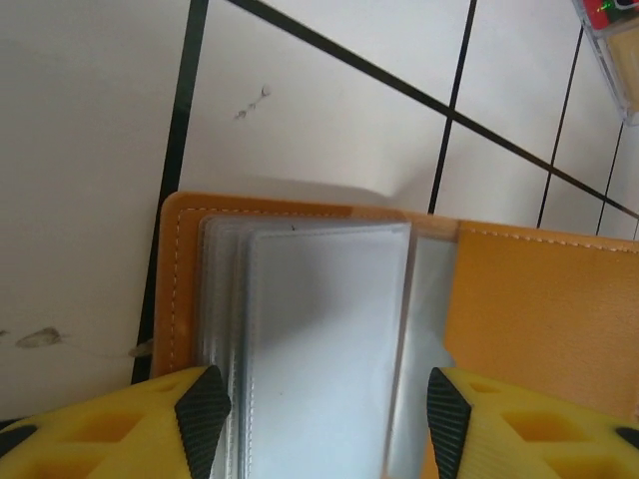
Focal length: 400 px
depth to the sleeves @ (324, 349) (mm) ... 111
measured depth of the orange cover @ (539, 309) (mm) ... 115
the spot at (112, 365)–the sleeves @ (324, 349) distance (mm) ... 53
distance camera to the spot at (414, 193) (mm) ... 144
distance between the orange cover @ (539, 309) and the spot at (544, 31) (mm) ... 143
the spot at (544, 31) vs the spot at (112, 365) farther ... spot at (544, 31)
